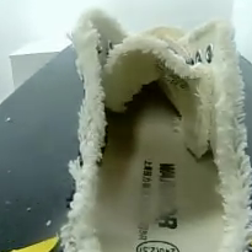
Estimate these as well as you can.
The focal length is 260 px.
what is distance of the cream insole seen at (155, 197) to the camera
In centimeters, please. 12.6 cm
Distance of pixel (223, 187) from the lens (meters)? 0.093 m
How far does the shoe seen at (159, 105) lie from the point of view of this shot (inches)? 7.4 in
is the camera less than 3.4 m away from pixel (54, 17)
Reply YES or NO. YES
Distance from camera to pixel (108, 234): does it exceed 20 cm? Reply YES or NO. NO
